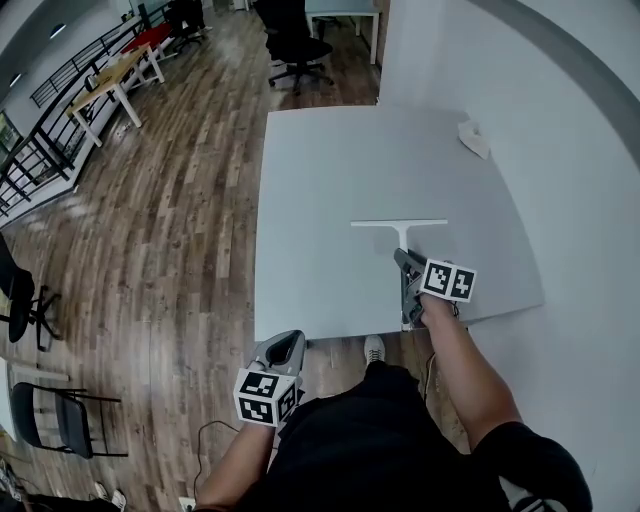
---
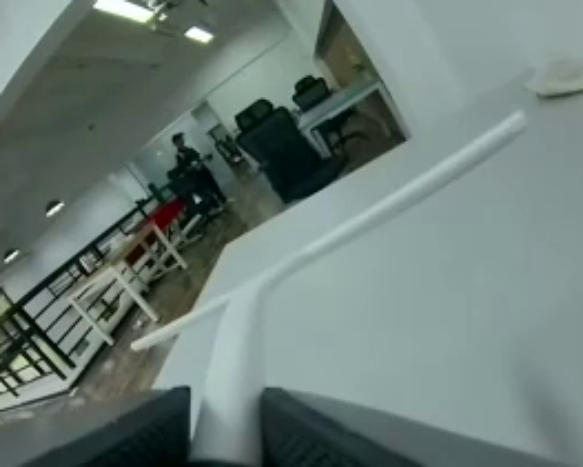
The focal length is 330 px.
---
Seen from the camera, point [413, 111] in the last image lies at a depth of 148.9 cm.
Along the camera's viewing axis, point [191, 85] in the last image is 474.5 cm out.
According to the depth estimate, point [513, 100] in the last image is 66.9 cm from the camera.
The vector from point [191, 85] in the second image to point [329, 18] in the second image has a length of 272.8 cm.
